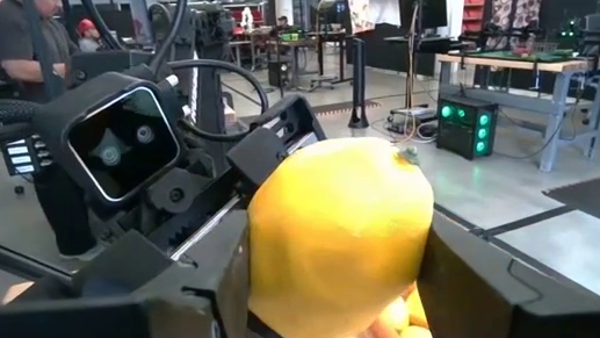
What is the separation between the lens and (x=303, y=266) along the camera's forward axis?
93mm

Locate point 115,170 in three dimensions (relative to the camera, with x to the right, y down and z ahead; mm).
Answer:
(-79, 0, 161)

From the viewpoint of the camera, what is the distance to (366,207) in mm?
90

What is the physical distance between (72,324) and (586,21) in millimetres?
3755

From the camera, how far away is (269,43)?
16.906 feet

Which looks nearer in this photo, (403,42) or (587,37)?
(587,37)

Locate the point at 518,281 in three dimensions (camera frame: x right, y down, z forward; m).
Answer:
(0.039, 0.020, 0.067)

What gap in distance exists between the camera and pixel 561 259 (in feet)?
6.381

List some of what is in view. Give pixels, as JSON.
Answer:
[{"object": "person", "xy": [24, 30]}]

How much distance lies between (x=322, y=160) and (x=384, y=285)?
0.113 ft

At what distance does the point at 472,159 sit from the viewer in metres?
3.287

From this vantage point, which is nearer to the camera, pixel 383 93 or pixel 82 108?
pixel 82 108

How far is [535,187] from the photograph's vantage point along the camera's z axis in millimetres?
2705

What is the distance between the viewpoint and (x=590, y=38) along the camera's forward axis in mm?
2841

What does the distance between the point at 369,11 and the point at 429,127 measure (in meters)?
1.740

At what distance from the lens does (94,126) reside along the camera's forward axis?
0.508 ft

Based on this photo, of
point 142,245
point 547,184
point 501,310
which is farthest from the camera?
point 547,184

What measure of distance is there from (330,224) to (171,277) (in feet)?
0.125
